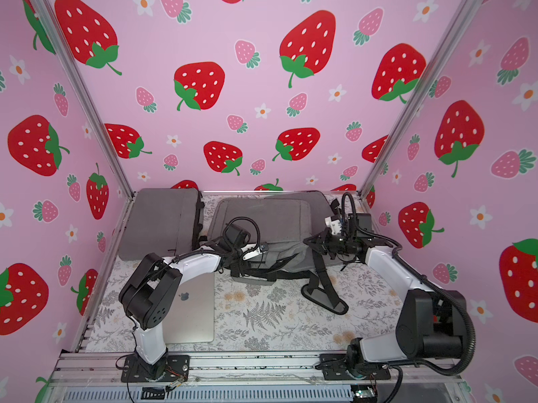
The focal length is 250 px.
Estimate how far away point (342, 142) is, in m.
1.063
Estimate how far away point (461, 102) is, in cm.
73.5
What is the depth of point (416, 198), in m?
0.914
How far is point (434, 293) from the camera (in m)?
0.464
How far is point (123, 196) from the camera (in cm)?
124.2
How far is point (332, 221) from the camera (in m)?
0.846
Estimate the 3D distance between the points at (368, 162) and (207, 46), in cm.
84.1
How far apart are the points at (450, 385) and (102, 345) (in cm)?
107.9
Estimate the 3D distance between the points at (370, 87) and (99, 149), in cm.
108.1
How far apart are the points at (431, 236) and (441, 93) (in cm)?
47.7
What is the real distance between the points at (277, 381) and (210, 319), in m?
0.276
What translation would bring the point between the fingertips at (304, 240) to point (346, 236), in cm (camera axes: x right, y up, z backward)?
10.1, 2.3, 10.8
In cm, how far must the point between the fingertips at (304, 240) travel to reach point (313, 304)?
23.2
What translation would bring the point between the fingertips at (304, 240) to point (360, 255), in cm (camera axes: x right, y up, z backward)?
8.9, -1.8, 21.7
